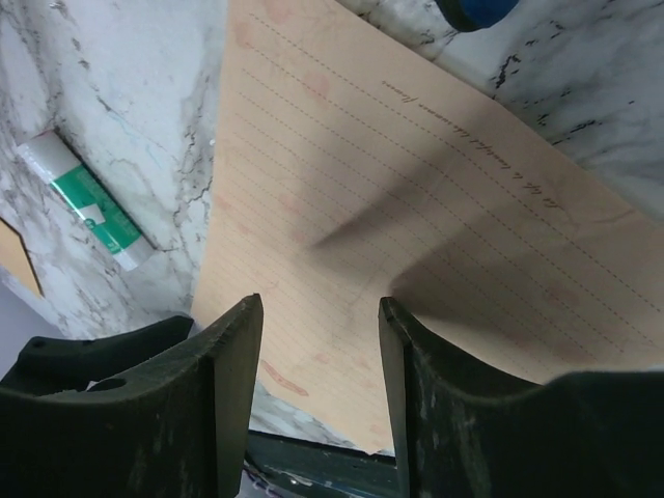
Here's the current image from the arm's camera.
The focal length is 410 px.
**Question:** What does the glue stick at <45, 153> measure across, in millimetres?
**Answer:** 18

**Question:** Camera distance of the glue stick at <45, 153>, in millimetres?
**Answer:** 199

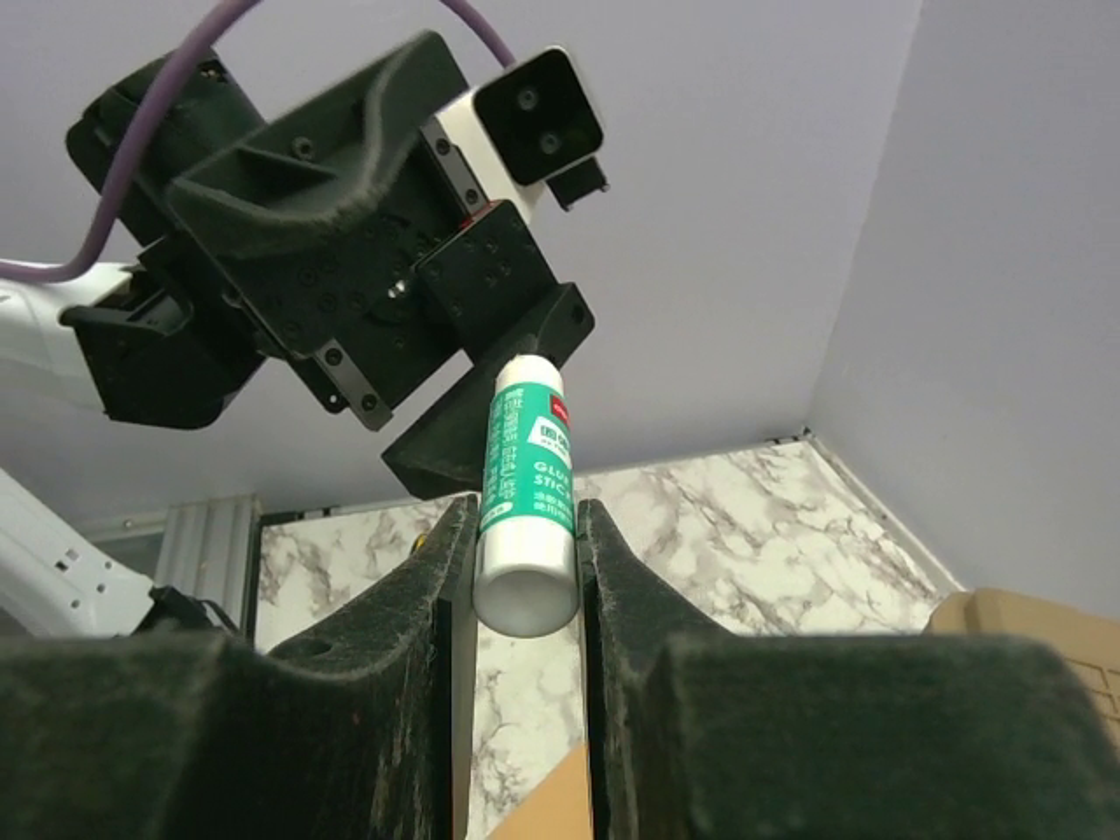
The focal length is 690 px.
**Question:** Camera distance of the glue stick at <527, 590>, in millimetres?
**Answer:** 118

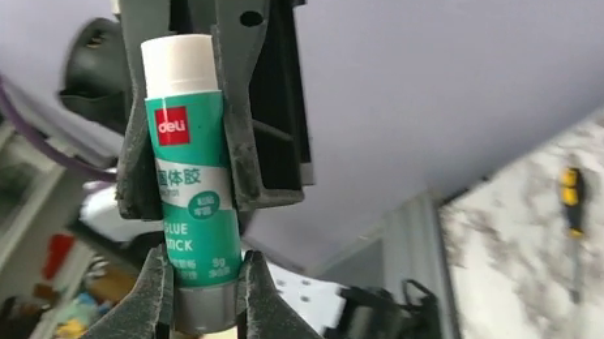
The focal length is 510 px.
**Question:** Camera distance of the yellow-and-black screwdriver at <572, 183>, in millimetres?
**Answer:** 546

